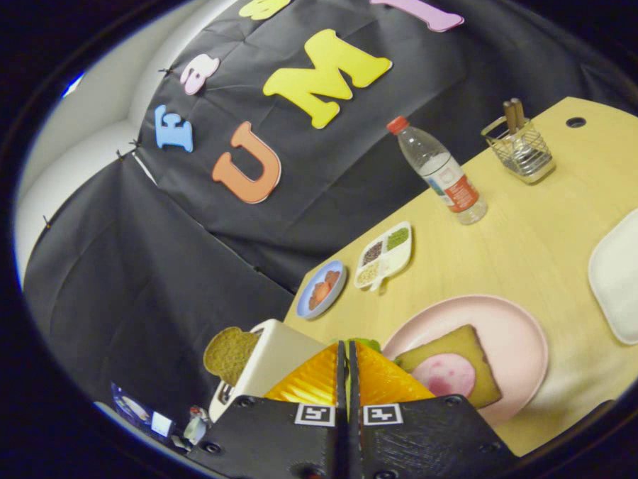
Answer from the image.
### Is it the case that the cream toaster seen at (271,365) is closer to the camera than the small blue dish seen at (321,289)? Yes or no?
Yes

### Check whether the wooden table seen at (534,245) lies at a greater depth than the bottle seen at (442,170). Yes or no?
No

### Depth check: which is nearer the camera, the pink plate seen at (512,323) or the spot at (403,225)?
pink plate seen at (512,323)

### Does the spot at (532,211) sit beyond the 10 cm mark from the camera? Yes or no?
Yes

